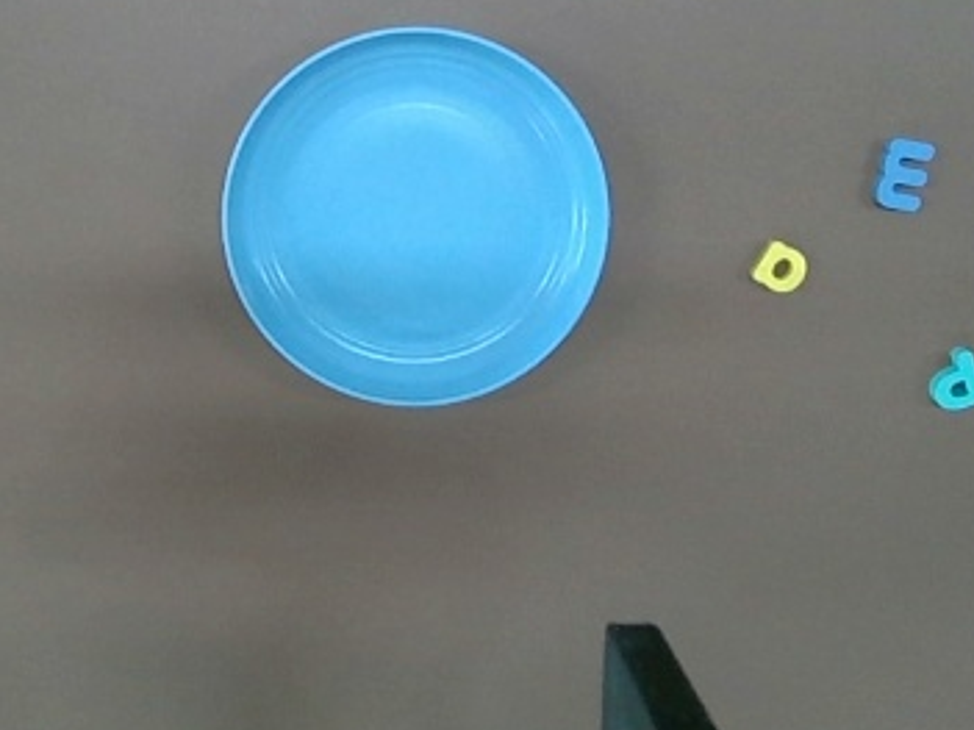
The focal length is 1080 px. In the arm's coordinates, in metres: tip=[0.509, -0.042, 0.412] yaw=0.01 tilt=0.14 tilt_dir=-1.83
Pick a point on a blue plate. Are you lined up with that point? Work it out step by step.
Blue plate: at (414, 209)
Going straight down, the gripper lands at: (367, 184)
Error right in the picture ≈ 0.025 m
Error up in the picture ≈ -0.014 m
Picture right, in the arm's axes = (cos(yaw), sin(yaw)) = (cos(0.01), sin(0.01)) = (1.000, 0.010)
Picture up, in the arm's axes = (-sin(yaw), cos(yaw)) = (-0.010, 1.000)
Move = error right × picture right + error up × picture up = 0.025 × (1.000, 0.010) + (-0.014) × (-0.010, 1.000) = (0.025, -0.014) m
New position = tip + move = (0.509, -0.042) + (0.025, -0.014) = (0.534, -0.056) m
Distance to move = √(0.025² + (-0.014)²) = 0.029 m
Lined up (within 0.02 m)? 0.029 ≥ 0.02, so no
